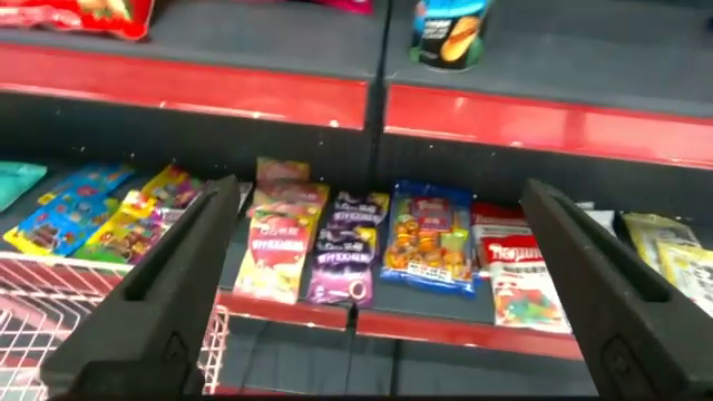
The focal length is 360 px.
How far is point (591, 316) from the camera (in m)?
0.091
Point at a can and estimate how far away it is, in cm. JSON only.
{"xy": [447, 43], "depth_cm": 29.8}
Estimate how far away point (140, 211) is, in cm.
70.4
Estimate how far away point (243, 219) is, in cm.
70.3
